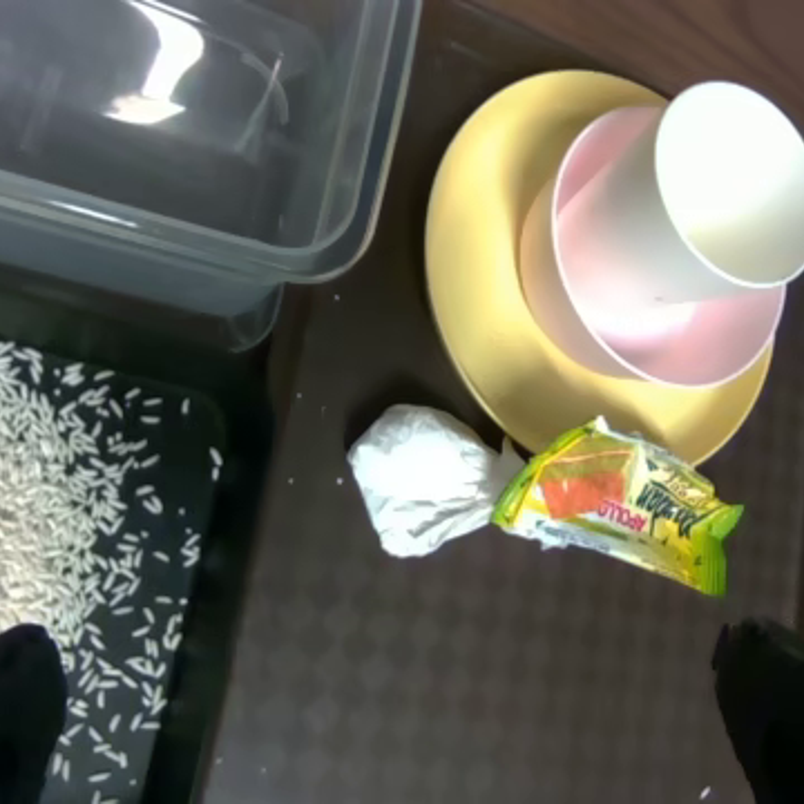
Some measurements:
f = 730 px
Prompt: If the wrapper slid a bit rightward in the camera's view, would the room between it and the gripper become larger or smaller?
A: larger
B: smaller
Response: A

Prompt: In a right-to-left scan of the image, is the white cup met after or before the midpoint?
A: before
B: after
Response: A

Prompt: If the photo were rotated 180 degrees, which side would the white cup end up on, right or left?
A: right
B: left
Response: B

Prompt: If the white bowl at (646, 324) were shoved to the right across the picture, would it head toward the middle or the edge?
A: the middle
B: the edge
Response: B

